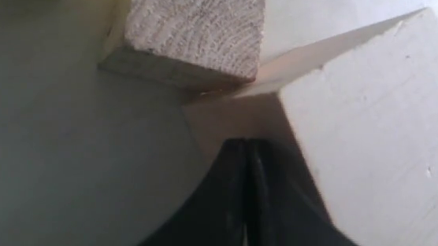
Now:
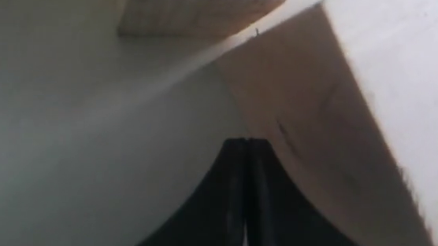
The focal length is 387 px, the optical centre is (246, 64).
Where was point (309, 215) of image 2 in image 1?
on the gripper
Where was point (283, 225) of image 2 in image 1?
on the gripper
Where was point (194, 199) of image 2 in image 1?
on the gripper
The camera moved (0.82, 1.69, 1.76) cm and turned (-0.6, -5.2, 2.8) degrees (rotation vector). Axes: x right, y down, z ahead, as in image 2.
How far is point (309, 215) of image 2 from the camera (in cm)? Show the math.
Match in image 1: it moves with the camera, so can't triangulate
Estimated depth: about 7.6 cm
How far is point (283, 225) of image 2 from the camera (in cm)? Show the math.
Match in image 1: it moves with the camera, so can't triangulate
Estimated depth: about 7.2 cm
